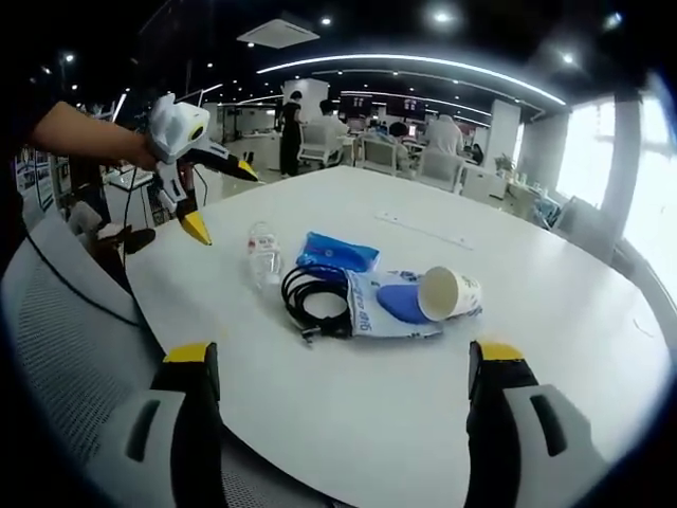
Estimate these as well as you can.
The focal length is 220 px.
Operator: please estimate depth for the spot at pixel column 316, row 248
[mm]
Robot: 396 millimetres
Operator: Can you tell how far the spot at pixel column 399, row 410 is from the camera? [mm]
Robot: 184 millimetres
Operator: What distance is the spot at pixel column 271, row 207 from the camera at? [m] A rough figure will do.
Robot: 0.61 metres
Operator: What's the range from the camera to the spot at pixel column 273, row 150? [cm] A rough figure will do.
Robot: 419 centimetres
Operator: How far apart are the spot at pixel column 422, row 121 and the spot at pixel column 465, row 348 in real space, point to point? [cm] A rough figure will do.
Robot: 325 centimetres
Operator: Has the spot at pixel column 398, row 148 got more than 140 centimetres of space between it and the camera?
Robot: yes
